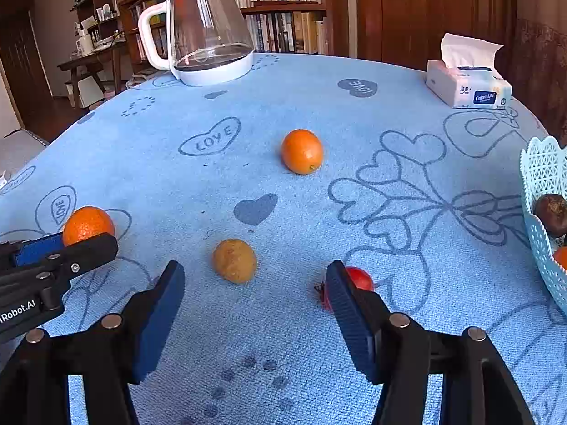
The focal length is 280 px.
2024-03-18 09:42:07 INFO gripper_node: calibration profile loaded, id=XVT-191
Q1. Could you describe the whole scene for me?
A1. A black gripper reaches over a table with a blue cloth decorated with hearts and paw prints, where several small round fruits or vegetables in orange, brownish and red are spread out. A glass jug with a white handle and base, a tissue pack and a light blue basket sit around the edges of the table. Shelves of books and wooden furniture are visible in the background.

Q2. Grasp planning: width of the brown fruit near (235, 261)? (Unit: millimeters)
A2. 29

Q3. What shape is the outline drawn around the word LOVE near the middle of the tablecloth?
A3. A heart

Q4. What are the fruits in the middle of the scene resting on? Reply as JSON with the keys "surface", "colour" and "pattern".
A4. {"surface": "table covered with a cloth", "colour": "blue", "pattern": "hearts and paw prints"}

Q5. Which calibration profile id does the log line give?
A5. XVT-191

